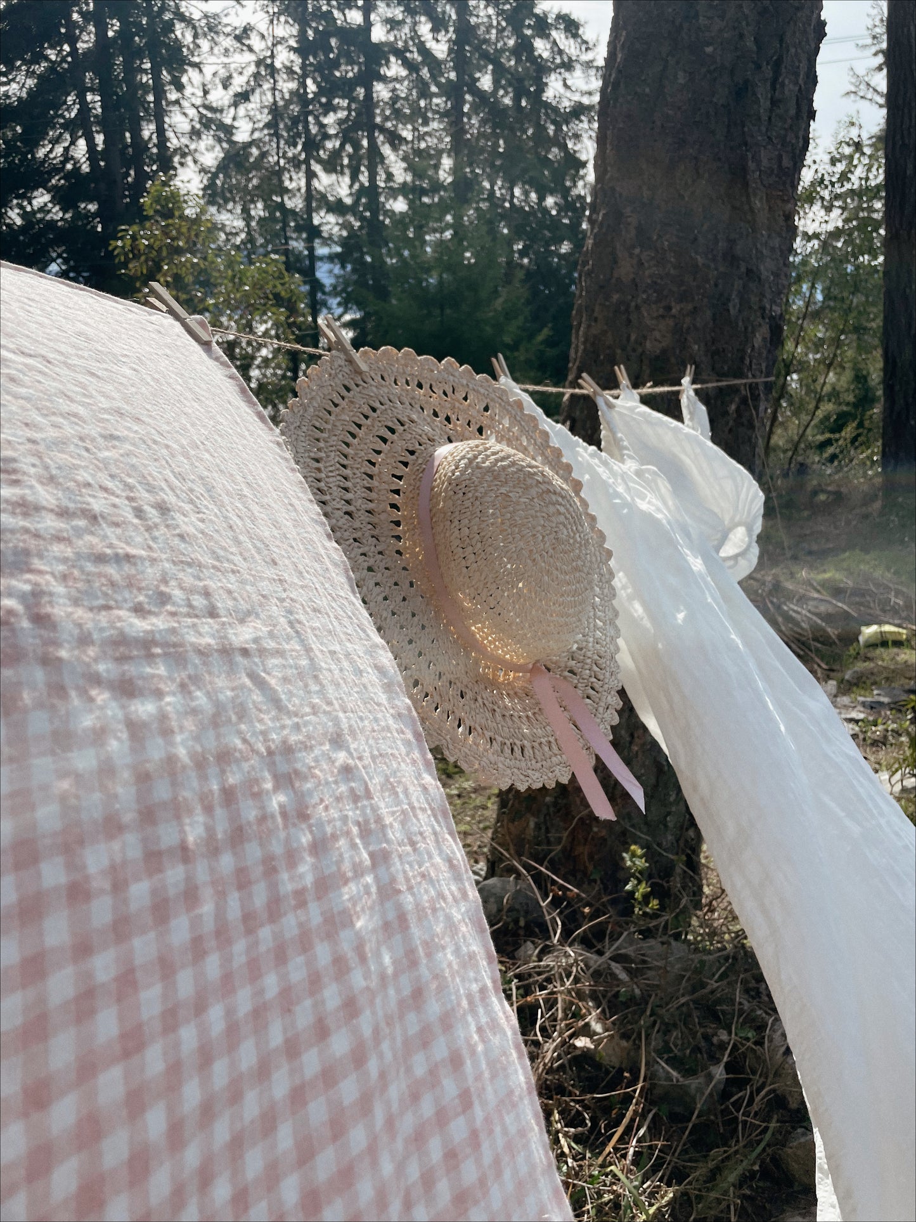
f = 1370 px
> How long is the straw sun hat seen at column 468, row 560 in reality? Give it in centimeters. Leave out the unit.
43.7
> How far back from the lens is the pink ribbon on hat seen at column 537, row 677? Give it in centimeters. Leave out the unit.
112.3
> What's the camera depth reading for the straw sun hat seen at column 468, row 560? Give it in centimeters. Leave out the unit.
107.6
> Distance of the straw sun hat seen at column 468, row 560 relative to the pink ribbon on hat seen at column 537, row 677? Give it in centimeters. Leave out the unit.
12.0
